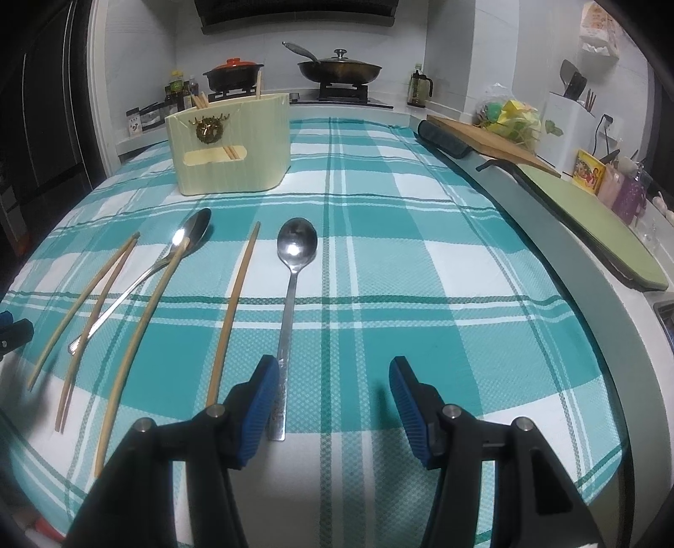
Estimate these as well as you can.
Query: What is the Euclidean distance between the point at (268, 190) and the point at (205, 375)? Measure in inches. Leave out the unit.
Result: 10.0
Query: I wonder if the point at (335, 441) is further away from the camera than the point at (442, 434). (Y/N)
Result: Y
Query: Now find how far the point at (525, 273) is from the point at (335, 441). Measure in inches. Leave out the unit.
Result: 9.6
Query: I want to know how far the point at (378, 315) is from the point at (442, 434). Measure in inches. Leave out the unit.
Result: 4.8
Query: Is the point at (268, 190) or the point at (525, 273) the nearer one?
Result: point at (525, 273)
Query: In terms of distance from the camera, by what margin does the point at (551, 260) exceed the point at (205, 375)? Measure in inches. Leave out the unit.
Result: 2.7
